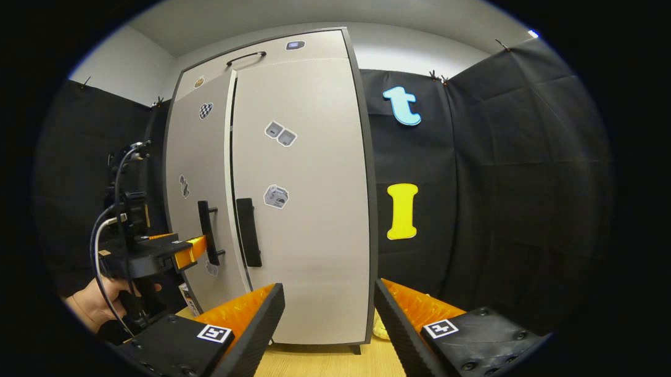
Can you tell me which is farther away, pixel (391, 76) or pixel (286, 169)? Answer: pixel (391, 76)
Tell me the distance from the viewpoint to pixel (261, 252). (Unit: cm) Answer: approximately 35.2cm
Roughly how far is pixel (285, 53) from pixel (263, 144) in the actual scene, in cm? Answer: approximately 29.7cm
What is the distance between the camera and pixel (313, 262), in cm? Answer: approximately 35.9cm
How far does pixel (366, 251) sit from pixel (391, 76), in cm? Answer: approximately 122.9cm
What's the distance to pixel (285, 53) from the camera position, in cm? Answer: approximately 38.2cm
